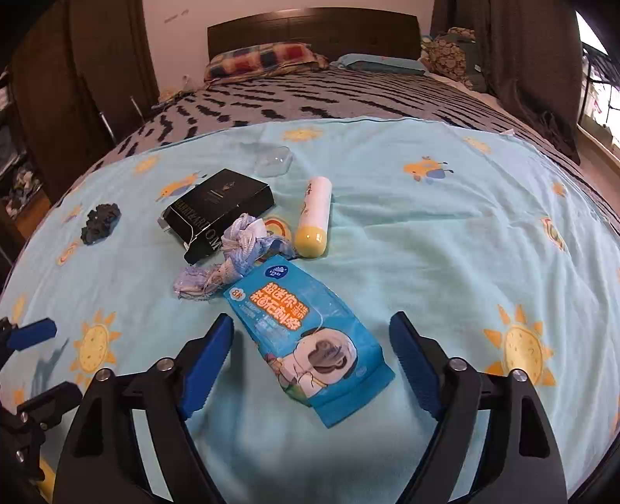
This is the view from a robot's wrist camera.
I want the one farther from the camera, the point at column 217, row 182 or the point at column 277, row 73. Out of the point at column 217, row 182 and the point at column 277, row 73, the one further from the camera is the point at column 277, row 73.
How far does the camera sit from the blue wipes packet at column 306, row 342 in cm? Relative to the camera, the blue wipes packet at column 306, row 342 sits at a depth of 9.9 centimetres.
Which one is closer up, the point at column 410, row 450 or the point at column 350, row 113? Of the point at column 350, row 113 and the point at column 410, row 450, the one nearer the lens is the point at column 410, row 450.
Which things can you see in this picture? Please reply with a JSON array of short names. ["blue packet with a dog picture", "black box", "white and yellow tube", "crumpled fabric band", "dark hair clip-like object", "small clear object", "light blue sheet with suns", "striped bedding", "plaid pillow", "blue pillow", "headboard", "dark curtain", "gripper jaws"]
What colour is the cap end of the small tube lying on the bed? The cap end of the tube is yellow.
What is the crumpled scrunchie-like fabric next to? It is next to a black box, on top of the bed's patterned cover.
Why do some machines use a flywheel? A flywheel stores rotational energy and helps keep a machine's speed steady.
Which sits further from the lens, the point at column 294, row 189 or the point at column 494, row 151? Between the point at column 494, row 151 and the point at column 294, row 189, the more distant from the lens is the point at column 494, row 151.
